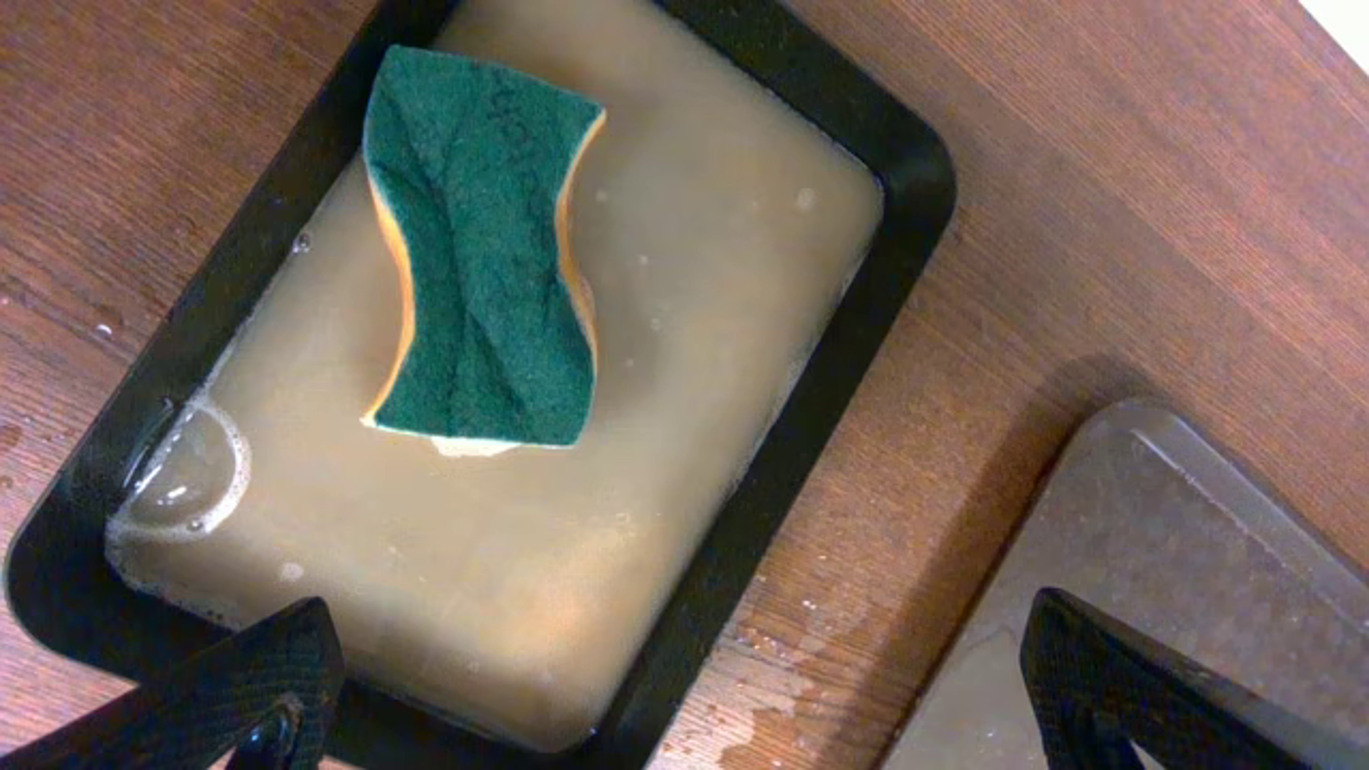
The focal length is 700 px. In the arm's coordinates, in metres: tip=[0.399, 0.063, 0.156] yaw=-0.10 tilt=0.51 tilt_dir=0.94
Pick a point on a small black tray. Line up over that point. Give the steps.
Small black tray: at (116, 629)
Going straight down, the gripper lands at: (562, 470)
Offset right in the image ≈ -0.128 m
Offset up in the image ≈ -0.038 m
Image right, in the arm's axes = (cos(yaw), sin(yaw)) = (cos(-0.10), sin(-0.10)) = (0.995, -0.100)
Image up, in the arm's axes = (-sin(yaw), cos(yaw)) = (0.100, 0.995)
Move = offset right · image right + offset up · image up = -0.128 · (0.995, -0.100) + (-0.038) · (0.100, 0.995) = (-0.131, -0.025) m
Goal = tip + move = (0.399, 0.063) + (-0.131, -0.025) = (0.268, 0.038) m
Distance to move = √((-0.131)² + (-0.025)²) = 0.133 m
Lined up already (within 0.02 m)? 0.133 ≥ 0.02, so no
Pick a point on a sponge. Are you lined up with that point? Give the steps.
Sponge: at (478, 137)
Going straight down, the gripper lands at: (562, 470)
Offset right in the image ≈ -0.029 m
Offset up in the image ≈ 0.105 m
Image right, in the arm's axes = (cos(yaw), sin(yaw)) = (cos(-0.10), sin(-0.10)) = (0.995, -0.100)
Image up, in the arm's axes = (-sin(yaw), cos(yaw)) = (0.100, 0.995)
Move = offset right · image right + offset up · image up = -0.029 · (0.995, -0.100) + 0.105 · (0.100, 0.995) = (-0.018, 0.107) m
Goal = tip + move = (0.399, 0.063) + (-0.018, 0.107) = (0.381, 0.170) m
Distance to move = √((-0.018)² + 0.107²) = 0.109 m
Lined up (within 0.02 m)? 0.109 ≥ 0.02, so no
